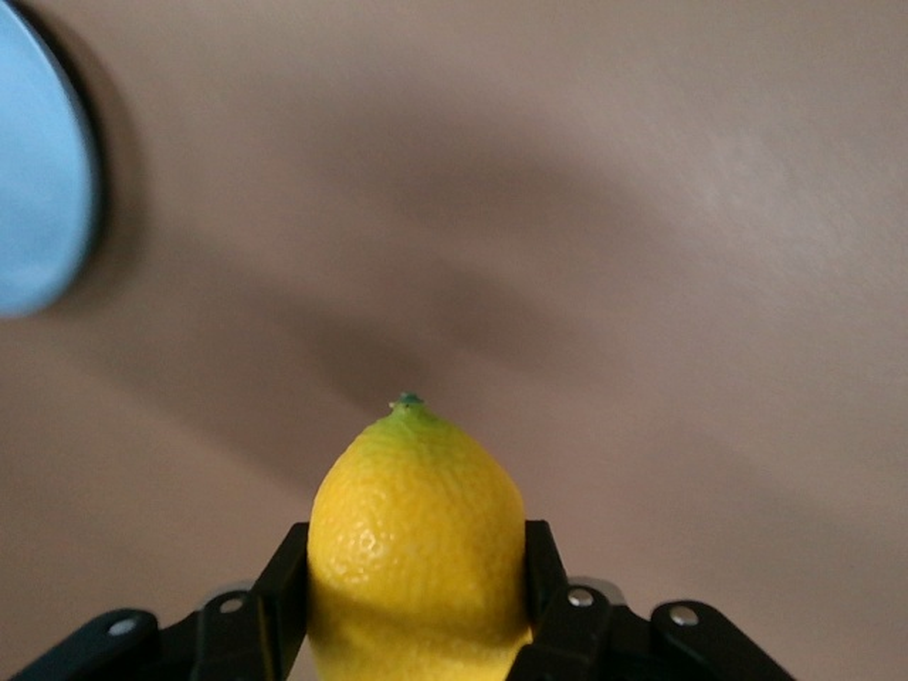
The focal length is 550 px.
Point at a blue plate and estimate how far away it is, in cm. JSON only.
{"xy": [37, 186], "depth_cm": 33.1}
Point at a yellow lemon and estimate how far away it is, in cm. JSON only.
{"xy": [412, 534], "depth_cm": 11.8}
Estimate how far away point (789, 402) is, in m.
0.262
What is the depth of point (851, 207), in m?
0.233
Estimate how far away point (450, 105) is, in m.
0.264
